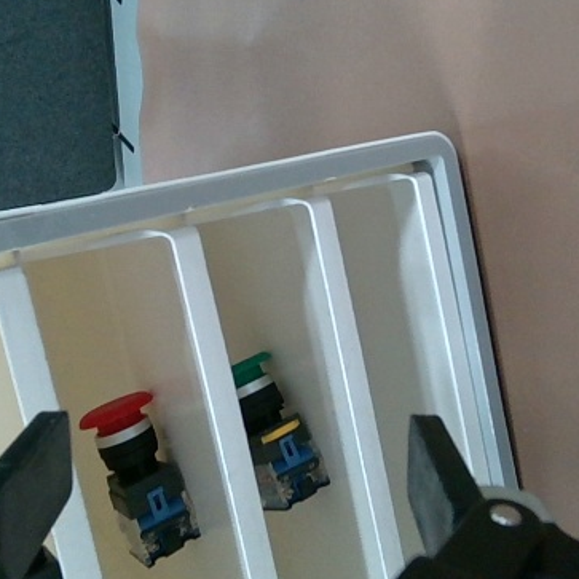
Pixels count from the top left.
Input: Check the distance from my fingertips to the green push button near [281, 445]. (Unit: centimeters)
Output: About 16.5 centimetres.
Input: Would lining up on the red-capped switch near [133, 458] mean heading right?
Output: Nope.
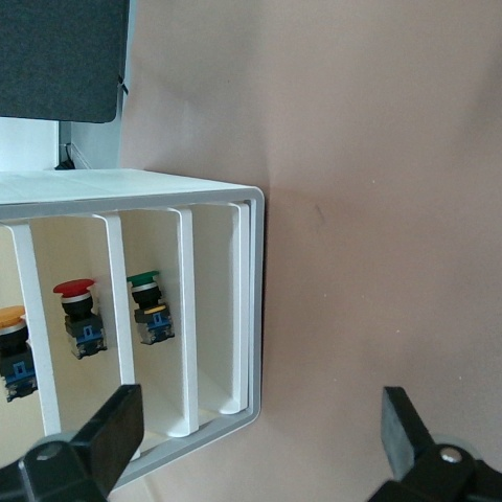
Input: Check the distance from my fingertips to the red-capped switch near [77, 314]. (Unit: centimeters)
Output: About 32.5 centimetres.
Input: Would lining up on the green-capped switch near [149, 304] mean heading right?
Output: Nope.
